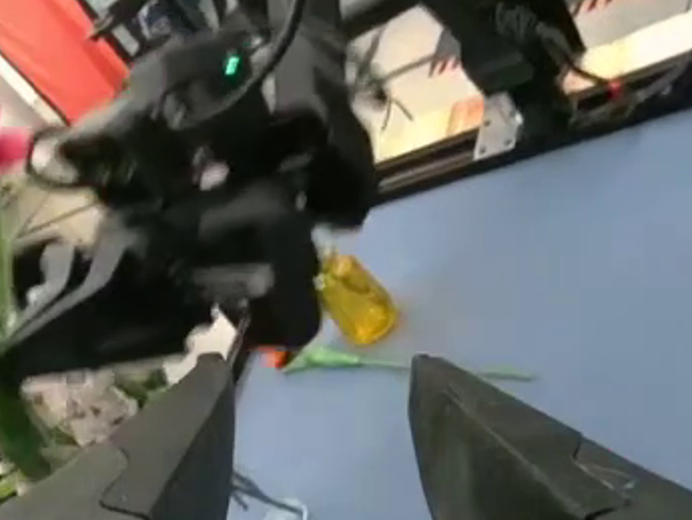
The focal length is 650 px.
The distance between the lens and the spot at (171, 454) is 68 mm.
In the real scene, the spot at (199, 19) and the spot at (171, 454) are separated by 4497 mm, point to point.
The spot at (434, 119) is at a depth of 930 mm.
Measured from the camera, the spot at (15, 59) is 4934 mm away.
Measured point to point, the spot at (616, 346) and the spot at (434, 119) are 479 mm apart.
